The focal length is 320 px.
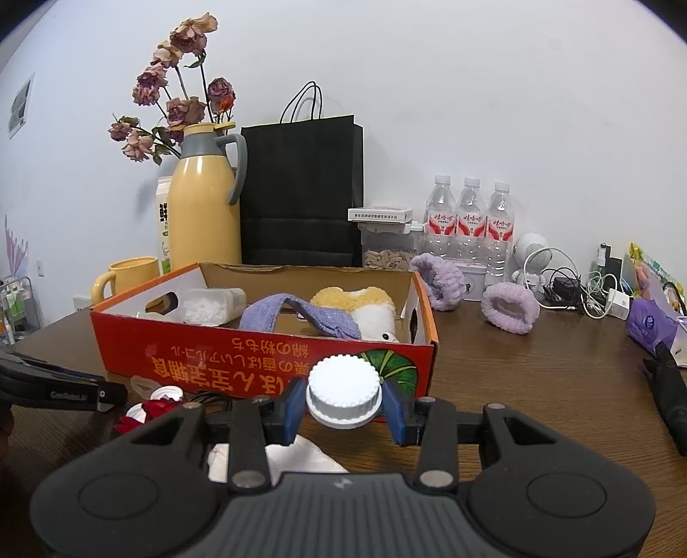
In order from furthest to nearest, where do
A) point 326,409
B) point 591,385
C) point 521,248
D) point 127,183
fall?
point 127,183
point 521,248
point 591,385
point 326,409

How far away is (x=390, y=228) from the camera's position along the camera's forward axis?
20.76 inches

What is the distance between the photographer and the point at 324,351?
21.7cm

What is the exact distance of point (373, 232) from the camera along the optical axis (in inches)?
21.37

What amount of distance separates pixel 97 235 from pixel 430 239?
109.6 centimetres

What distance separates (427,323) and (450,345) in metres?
0.14

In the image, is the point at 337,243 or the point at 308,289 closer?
the point at 308,289

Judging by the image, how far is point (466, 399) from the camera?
0.26m

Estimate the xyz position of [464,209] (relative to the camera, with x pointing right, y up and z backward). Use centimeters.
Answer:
(24.2, 20.1, -59.0)

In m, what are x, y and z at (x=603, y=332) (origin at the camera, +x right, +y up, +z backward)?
(0.435, -0.039, -0.403)

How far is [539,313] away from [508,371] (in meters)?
0.25

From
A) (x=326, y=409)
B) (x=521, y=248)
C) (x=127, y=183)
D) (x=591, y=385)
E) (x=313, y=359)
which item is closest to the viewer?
(x=326, y=409)

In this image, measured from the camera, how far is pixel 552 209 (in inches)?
22.32

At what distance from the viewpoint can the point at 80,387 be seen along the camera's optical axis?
0.15 meters

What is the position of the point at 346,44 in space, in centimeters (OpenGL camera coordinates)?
(0.6, 60.4, -54.1)

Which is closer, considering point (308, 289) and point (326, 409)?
point (326, 409)

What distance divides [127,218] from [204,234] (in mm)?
584

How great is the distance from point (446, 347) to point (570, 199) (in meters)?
0.51

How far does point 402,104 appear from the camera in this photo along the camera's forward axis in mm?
571

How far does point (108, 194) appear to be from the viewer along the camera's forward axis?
0.81m

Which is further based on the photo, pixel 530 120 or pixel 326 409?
pixel 530 120

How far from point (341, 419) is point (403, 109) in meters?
0.66

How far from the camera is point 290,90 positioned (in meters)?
0.61
